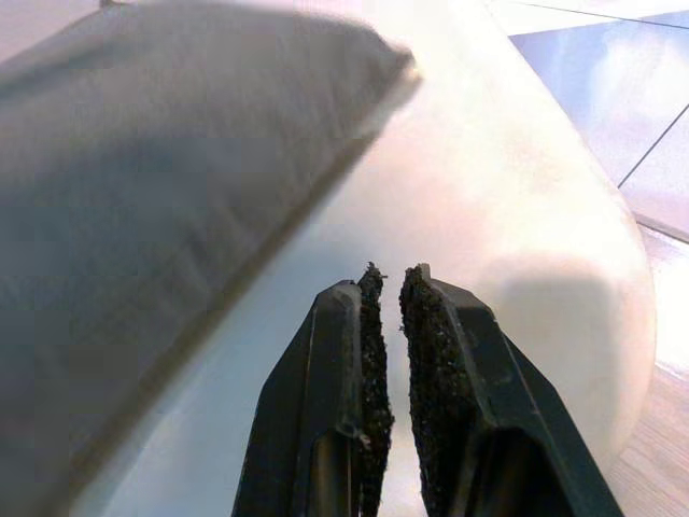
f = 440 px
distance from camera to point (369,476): 0.064 m
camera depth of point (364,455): 0.062 m
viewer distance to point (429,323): 0.083 m
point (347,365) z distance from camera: 0.068 m
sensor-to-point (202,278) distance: 0.189 m
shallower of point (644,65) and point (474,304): point (474,304)
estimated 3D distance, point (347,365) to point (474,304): 0.029 m
